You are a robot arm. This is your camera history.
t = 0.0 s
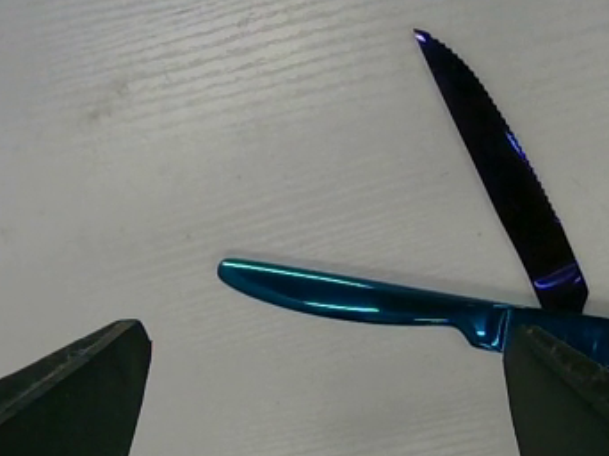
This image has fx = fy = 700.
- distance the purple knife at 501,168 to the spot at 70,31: 17.3 centimeters
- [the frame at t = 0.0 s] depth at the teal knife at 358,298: 26.7 centimeters
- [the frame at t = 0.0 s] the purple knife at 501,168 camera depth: 25.7 centimeters
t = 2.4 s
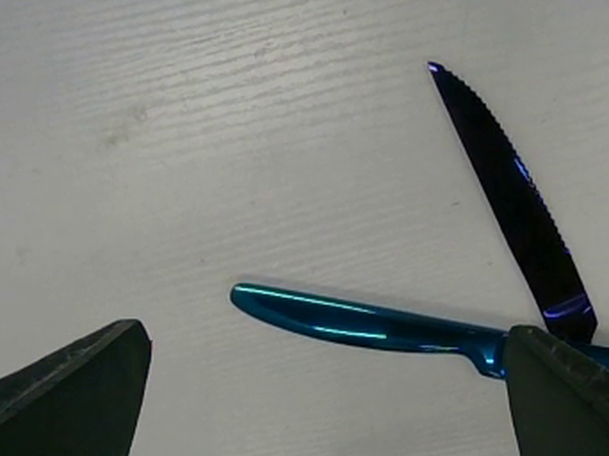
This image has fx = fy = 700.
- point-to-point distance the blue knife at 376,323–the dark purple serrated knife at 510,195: 7.1 centimeters
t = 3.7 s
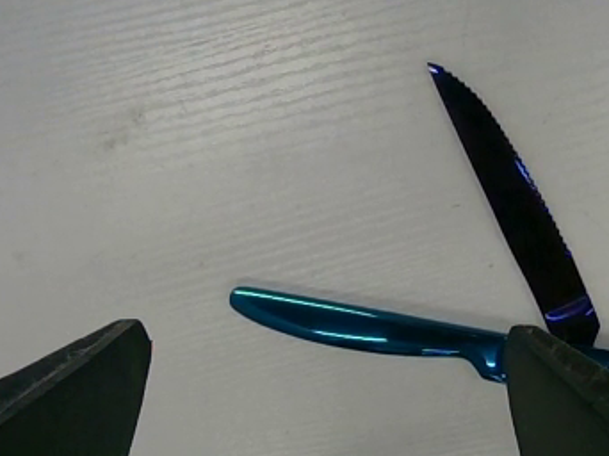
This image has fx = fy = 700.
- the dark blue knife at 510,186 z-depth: 25.7 centimeters
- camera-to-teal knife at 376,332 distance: 26.6 centimeters
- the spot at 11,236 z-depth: 29.0 centimeters
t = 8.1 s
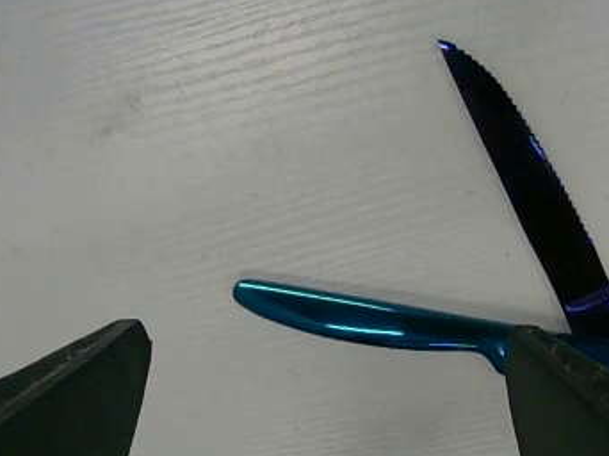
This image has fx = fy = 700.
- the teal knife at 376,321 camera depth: 25.4 centimeters
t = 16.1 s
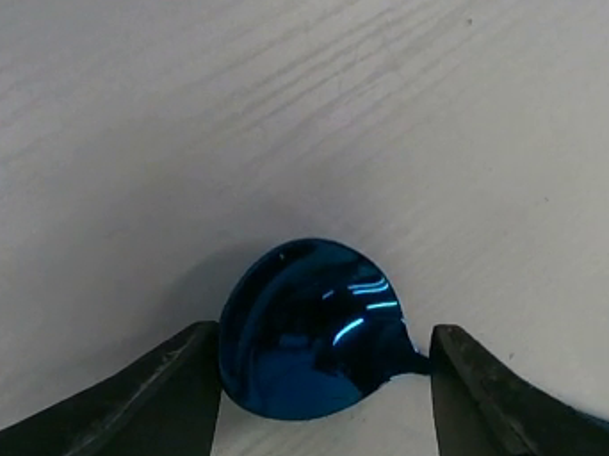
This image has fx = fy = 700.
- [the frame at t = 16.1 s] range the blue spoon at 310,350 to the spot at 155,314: 3.6 centimeters
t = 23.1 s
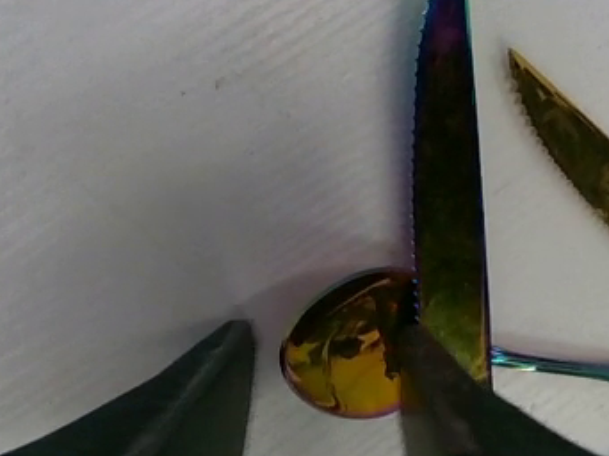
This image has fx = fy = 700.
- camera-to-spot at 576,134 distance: 16.6 centimeters
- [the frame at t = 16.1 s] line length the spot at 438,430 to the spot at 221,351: 4.5 centimeters
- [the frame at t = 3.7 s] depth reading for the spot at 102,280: 28.5 centimeters
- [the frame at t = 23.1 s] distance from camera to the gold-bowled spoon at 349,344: 15.1 centimeters
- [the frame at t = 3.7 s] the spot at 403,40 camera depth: 26.3 centimeters
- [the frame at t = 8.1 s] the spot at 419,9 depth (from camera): 24.6 centimeters
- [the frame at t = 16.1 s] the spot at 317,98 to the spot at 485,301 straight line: 6.5 centimeters
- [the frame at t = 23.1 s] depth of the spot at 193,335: 14.6 centimeters
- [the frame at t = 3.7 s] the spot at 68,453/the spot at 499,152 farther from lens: the spot at 499,152
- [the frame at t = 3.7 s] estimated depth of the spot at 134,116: 28.0 centimeters
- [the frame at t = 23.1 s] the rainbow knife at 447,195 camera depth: 15.2 centimeters
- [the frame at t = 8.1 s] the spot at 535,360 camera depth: 12.5 centimeters
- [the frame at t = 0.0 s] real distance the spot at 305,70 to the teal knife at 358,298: 8.9 centimeters
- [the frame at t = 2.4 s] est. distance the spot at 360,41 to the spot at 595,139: 9.6 centimeters
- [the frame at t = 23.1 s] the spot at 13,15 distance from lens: 12.5 centimeters
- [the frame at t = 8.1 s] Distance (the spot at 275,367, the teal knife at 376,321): 4.4 centimeters
